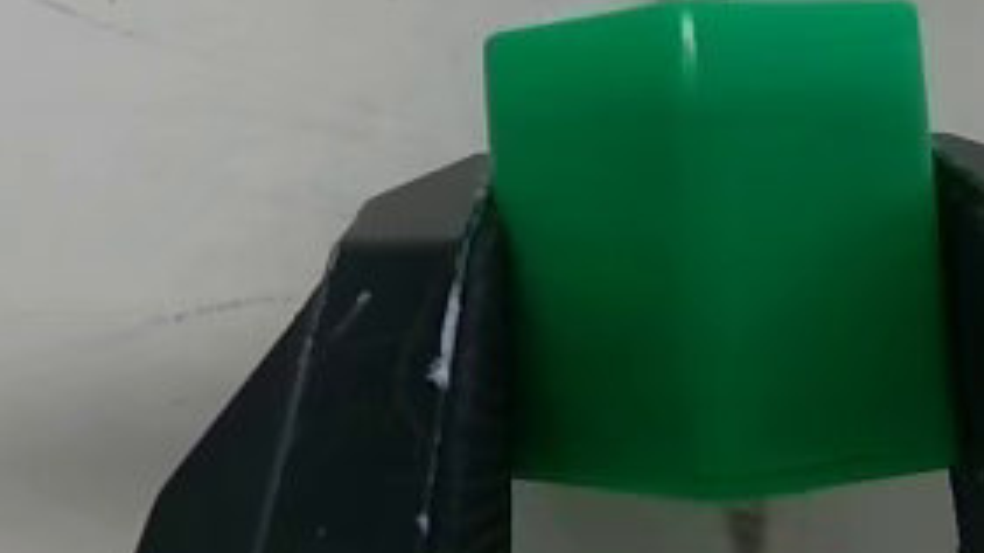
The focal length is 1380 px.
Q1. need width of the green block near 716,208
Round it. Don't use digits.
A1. One inch.

